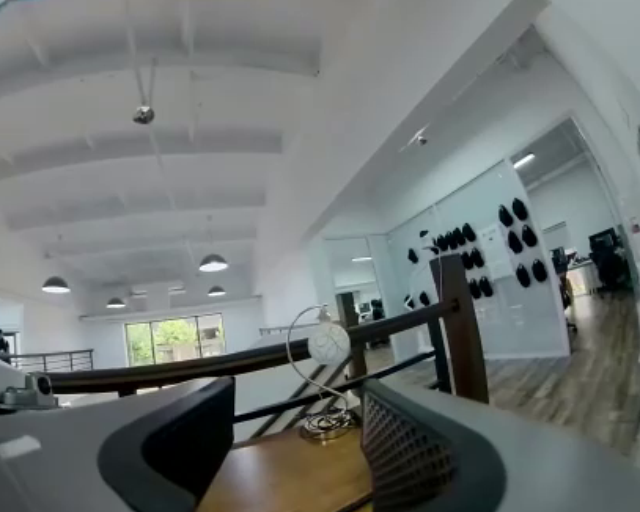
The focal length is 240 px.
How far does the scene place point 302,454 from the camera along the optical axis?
540mm

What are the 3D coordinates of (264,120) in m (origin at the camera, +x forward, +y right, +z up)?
(3.205, -0.781, 2.026)

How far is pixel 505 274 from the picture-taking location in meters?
2.719

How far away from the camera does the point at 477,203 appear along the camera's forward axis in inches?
119.26

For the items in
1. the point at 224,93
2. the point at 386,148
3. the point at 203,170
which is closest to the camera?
the point at 386,148

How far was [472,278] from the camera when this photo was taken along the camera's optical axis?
3239 millimetres

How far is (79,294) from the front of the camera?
15.773ft

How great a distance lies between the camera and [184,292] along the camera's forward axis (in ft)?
18.299

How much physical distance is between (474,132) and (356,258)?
2.901 m

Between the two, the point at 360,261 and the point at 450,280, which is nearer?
the point at 450,280

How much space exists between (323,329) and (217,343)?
579.4 cm

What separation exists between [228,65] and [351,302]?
9.494ft

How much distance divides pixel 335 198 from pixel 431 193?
2.076 metres

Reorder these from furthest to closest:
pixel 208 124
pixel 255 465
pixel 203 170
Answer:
pixel 203 170 > pixel 208 124 > pixel 255 465

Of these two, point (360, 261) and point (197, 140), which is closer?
point (197, 140)

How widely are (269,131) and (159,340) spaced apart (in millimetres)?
5475

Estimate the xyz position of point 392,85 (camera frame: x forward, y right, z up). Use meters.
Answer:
(1.504, 0.541, 1.230)

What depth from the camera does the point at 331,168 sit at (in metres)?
2.445

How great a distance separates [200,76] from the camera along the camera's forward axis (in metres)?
2.030

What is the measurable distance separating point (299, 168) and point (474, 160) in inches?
95.76

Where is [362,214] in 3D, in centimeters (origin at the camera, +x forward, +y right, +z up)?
(469.1, 84.7, 82.9)

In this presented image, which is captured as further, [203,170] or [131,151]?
[203,170]

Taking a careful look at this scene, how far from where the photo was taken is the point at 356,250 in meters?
4.658
